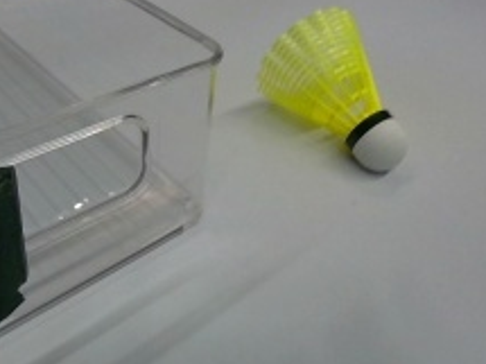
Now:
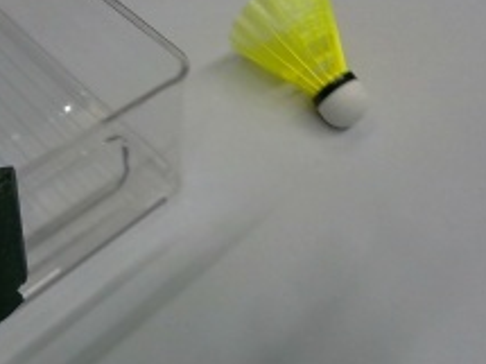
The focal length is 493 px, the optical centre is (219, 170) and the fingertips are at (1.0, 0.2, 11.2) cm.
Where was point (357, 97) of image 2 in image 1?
[394, 136]
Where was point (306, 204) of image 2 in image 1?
[343, 246]
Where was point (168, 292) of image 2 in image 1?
[182, 330]
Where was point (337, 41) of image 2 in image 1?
[371, 81]
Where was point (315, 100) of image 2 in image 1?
[349, 142]
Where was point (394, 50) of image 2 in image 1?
[426, 107]
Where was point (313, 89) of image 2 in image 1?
[346, 128]
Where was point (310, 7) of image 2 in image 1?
[343, 44]
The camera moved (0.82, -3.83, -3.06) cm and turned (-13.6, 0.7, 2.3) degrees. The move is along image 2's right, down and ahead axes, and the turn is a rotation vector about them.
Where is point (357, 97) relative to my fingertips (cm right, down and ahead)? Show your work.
In image 1: (394, 136)
Lens distortion: small
Without the rotation = (394, 136) rotated by (13.6, -0.7, -2.3) degrees = (391, 7)
Disparity in y = 7 - 97 = -90 px
Pixels from centre = 7 - 170 = -163 px
Depth = (focal length · move down - pixels from centre · move ahead) / disparity = (493 · (-3.83) - (-163) · (-3.06)) / (-90) = (-1888.19 - 498.78) / (-90) = -2386.97 / (-90) = 26.5 cm
Right of the camera = (x - centre x) · depth / focal length = (357 - 219) · 26.5 / 493 = 7.4 cm
Down from the camera = (y - centre y) · depth / focal length = (97 - 170) · 26.5 / 493 = -3.9 cm
From the fingertips = (right, down, depth) - fingertips = (7.4, -3.9, 26.5) - (1.0, 0.2, 11.2) = (6.4, -4.1, 15.3) cm
Between the fingers? no
